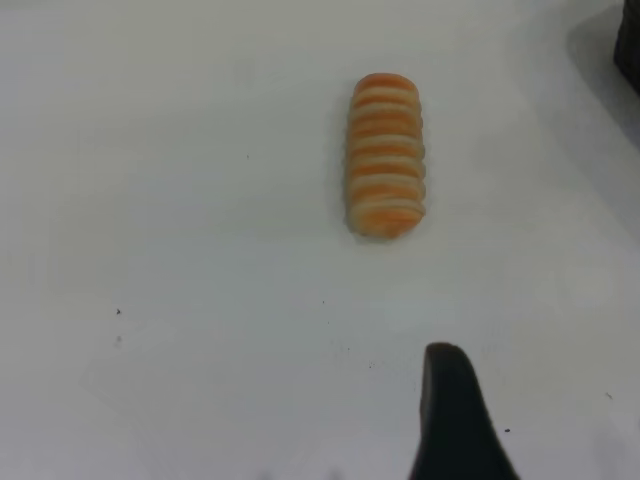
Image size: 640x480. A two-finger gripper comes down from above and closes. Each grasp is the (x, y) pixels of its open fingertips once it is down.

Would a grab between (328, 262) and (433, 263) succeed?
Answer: No

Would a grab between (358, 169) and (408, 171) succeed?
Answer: No

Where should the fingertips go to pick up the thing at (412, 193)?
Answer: [[333, 159], [433, 163]]

